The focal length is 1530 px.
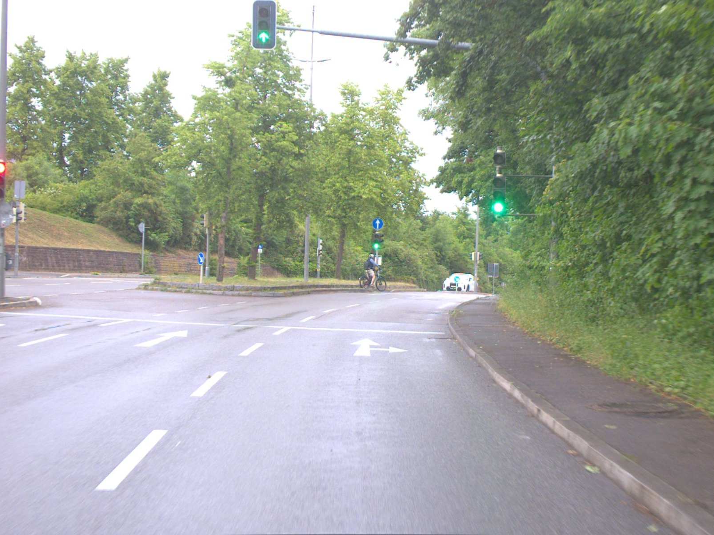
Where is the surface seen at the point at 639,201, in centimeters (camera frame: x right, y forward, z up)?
(420, 2273, 98)

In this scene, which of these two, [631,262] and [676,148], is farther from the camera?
[631,262]

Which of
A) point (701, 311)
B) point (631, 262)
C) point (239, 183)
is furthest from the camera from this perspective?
point (239, 183)

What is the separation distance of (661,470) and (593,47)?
334 inches

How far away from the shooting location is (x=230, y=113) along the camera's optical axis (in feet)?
177

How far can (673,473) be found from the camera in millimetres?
10000

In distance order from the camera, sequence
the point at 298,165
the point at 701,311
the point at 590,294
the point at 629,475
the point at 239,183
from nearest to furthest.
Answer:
1. the point at 629,475
2. the point at 701,311
3. the point at 590,294
4. the point at 239,183
5. the point at 298,165

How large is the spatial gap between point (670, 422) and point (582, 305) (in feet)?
51.6

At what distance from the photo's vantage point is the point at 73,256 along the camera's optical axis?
3052 inches

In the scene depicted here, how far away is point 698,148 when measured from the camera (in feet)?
53.2

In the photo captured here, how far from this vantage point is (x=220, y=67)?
55.1 m

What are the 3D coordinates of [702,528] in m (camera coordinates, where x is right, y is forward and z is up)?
(1.81, 8.05, -1.37)

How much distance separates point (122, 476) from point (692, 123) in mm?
9483

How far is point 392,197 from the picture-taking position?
79.7 m

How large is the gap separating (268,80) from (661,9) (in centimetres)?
4484

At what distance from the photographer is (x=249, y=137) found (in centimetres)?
5422

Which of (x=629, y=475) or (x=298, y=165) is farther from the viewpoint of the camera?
(x=298, y=165)

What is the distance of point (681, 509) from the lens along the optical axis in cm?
842

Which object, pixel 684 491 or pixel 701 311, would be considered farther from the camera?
pixel 701 311

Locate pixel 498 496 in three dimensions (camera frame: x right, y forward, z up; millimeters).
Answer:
(892, 9633, -1431)

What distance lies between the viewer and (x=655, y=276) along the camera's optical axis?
64.1 ft

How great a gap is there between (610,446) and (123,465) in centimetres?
350

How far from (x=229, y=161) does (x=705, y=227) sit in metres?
39.5
